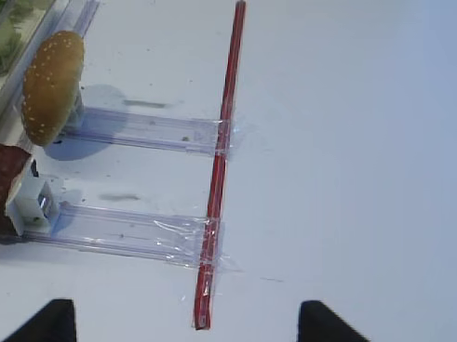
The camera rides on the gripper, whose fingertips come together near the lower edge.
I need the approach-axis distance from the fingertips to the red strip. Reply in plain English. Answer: In the gripper's forward direction, the gap from the tips to the red strip measures 26.4 centimetres.
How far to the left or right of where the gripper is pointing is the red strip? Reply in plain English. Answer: The sideways correction needed to align the end effector with the red strip is 2.8 centimetres right.
